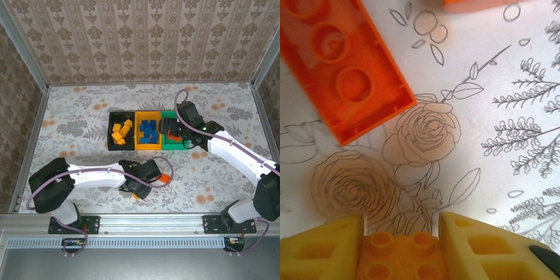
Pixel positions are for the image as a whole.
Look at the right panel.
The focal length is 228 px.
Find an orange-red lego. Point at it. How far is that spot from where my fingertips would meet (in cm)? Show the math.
Where the fingertips would meet: at (401, 223), depth ≈ 9.4 cm
Orange-red lego: at (334, 62), depth ≈ 7.5 cm
Forward = object depth - fingertip depth = 7.5 - 9.4 = -1.9 cm
Right of the fingertips ≈ -2.3 cm
Down from the fingertips ≈ -6.0 cm
Total distance = √(forward² + right² + down²) = √((-1.9)² + (-2.3)² + (-6.0)²) = 6.7 cm
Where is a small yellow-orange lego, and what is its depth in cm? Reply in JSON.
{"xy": [398, 260], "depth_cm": 7.9}
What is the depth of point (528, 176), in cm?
10.0
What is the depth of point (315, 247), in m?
0.07
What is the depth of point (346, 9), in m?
0.07
